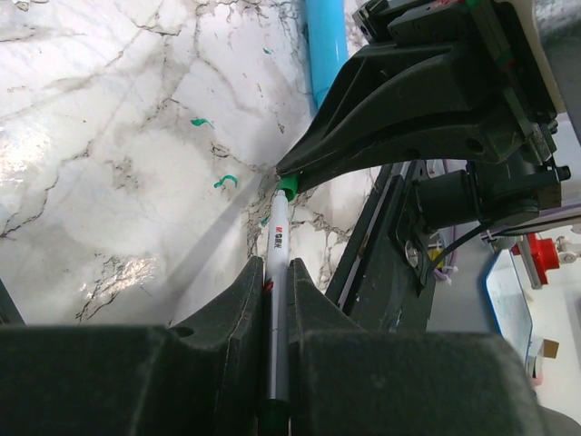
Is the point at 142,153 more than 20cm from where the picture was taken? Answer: No.
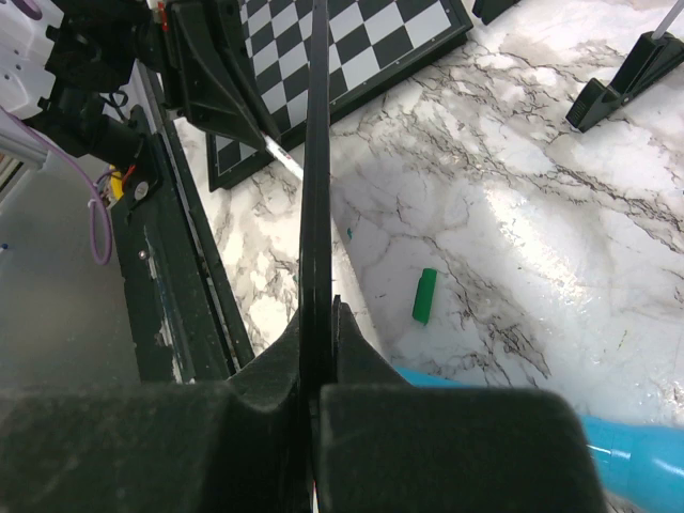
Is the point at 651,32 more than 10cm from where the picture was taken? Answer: Yes.
